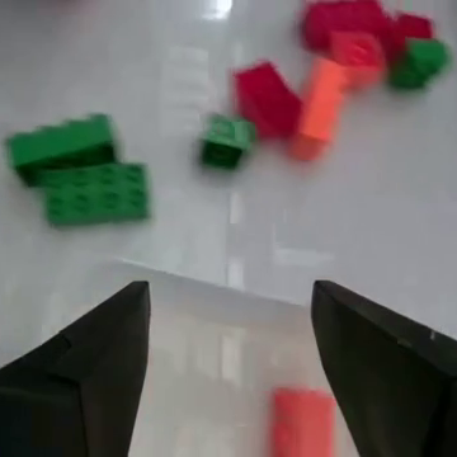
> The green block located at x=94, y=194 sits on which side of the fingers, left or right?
That's left.
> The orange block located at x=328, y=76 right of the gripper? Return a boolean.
True
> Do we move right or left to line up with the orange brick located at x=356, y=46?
That's right.
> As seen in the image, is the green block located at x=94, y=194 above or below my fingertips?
The green block located at x=94, y=194 appears above the fingertips in the image.
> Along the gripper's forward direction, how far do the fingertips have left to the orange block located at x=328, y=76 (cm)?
20.7 centimeters from the fingertips.
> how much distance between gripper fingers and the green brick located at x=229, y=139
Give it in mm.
170 millimeters, roughly.
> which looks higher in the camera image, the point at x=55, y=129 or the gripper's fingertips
In the camera image, the point at x=55, y=129 appears higher than the gripper's fingertips.
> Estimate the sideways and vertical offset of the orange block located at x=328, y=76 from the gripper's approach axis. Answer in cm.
It's 8.2 centimeters right and 5.5 centimeters up.
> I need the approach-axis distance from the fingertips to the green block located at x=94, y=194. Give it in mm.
About 146 millimeters.
